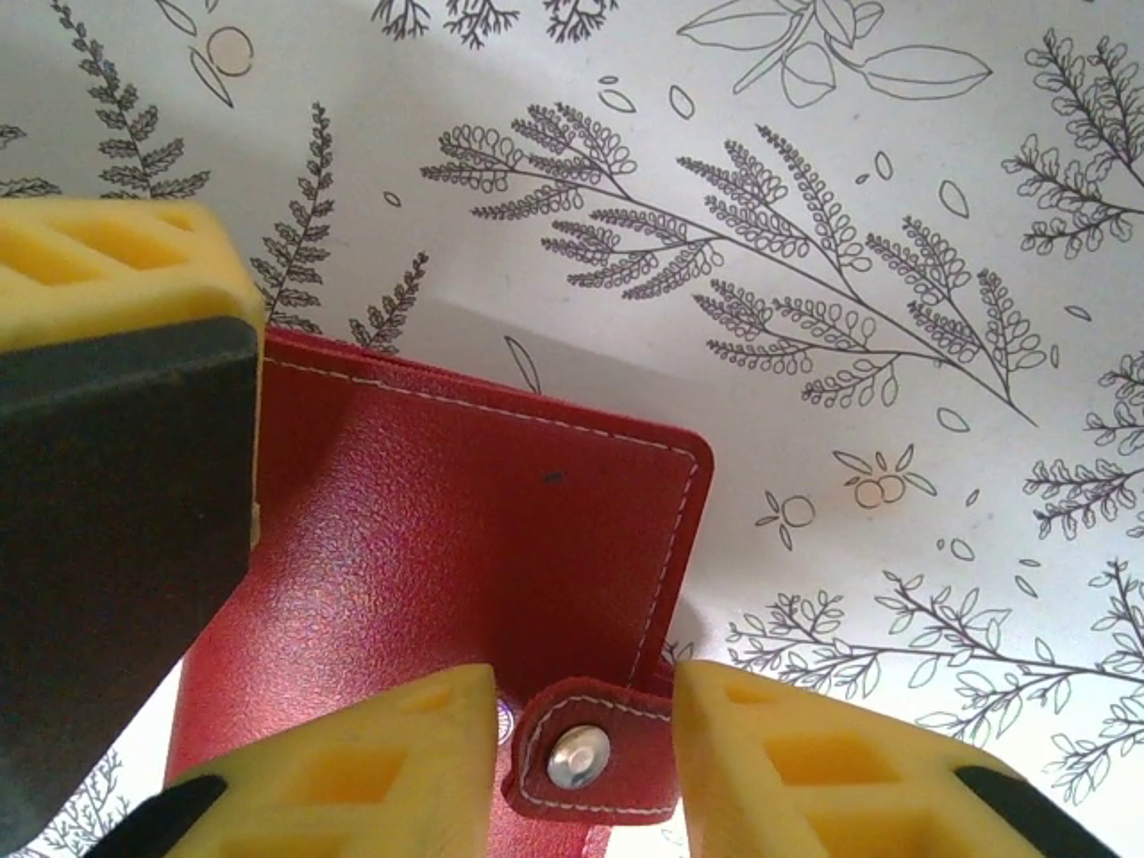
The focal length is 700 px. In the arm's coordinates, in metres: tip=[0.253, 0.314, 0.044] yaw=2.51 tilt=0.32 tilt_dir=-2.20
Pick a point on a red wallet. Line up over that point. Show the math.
Red wallet: pixel (454, 519)
Going straight down, the gripper lands at: (585, 669)
Gap right in the picture ≈ -0.019 m
Gap up in the picture ≈ 0.021 m
Picture right, in the arm's axes = (cos(yaw), sin(yaw)) = (cos(2.51), sin(2.51)) = (-0.807, 0.590)
Picture up, in the arm's axes = (-sin(yaw), cos(yaw)) = (-0.590, -0.807)
Move = gap right * picture right + gap up * picture up = -0.019 * (-0.807, 0.590) + 0.021 * (-0.590, -0.807) = (0.003, -0.028) m
Target = tip + move = (0.253, 0.314) + (0.003, -0.028) = (0.256, 0.286) m
Distance to move = sqrt(0.003^2 + (-0.028)^2) = 0.028 m
Lined up before the move (within 0.02 m)? 0.028 >= 0.02, so no
